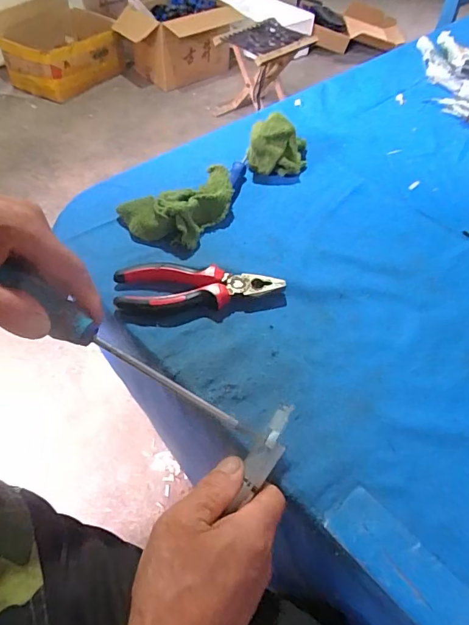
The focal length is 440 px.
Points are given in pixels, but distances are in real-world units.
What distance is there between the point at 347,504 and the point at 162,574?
5.55 inches

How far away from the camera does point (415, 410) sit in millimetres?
366

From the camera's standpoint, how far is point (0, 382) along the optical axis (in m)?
1.070

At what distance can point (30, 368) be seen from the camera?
1.101m

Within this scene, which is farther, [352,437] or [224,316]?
[224,316]

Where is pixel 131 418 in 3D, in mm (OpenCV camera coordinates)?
(-241, 248, 1021)

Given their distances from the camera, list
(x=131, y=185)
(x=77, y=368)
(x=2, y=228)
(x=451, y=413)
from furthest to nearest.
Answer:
(x=77, y=368) → (x=131, y=185) → (x=451, y=413) → (x=2, y=228)

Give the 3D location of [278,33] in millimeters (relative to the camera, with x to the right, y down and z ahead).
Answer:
(172, -1088, 1711)

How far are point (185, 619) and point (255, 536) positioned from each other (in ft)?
0.191

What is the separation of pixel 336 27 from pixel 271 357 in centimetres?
244.9

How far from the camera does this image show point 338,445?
34.3 cm

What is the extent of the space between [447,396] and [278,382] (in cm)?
14.6

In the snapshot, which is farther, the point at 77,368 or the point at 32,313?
the point at 77,368

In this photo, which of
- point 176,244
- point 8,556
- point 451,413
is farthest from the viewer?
point 176,244

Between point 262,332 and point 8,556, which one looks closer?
point 8,556

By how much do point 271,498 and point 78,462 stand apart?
0.774 metres

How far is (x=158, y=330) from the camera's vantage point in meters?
0.402

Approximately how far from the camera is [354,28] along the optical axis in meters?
2.306

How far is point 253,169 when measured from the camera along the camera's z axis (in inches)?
22.05

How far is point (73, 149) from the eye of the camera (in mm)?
1794

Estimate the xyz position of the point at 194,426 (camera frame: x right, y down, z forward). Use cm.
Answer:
(-3.6, 10.2, 39.2)

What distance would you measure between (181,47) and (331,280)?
1.854m

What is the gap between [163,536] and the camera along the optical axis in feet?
0.855
